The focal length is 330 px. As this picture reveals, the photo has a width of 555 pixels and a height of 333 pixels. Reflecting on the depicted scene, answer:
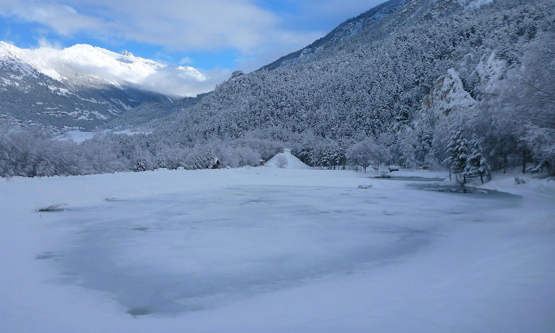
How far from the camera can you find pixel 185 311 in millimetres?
4836

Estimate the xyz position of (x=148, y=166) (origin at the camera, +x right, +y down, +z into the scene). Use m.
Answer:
(-26.46, 0.03, 67.38)

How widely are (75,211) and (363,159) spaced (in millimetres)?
66404

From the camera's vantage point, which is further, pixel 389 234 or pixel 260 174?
pixel 260 174

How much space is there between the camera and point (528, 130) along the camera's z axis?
14641mm

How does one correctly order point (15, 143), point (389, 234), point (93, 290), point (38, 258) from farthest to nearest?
point (15, 143) → point (389, 234) → point (38, 258) → point (93, 290)

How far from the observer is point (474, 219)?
543 inches

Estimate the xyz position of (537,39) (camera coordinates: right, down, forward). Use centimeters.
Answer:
(1181, -577, 1491)

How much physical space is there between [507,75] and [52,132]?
134 feet

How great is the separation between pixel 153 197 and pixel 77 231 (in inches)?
413

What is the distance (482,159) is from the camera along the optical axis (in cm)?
3500

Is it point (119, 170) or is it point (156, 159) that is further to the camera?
point (156, 159)

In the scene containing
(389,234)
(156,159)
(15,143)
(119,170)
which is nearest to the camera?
(389,234)

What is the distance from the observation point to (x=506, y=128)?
28234mm

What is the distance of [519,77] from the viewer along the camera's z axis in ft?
45.1

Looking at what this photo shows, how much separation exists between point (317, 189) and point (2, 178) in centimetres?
2274

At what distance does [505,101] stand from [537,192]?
10.8 meters

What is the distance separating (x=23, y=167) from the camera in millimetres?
30594

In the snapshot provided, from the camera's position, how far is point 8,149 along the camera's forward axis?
29.0 m

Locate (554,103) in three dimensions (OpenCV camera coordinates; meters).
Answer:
(10.91, -2.47, 12.94)

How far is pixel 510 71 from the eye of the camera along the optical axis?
48.7ft

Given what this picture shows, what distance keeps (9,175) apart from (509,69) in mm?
35879

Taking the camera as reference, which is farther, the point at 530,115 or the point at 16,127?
the point at 16,127
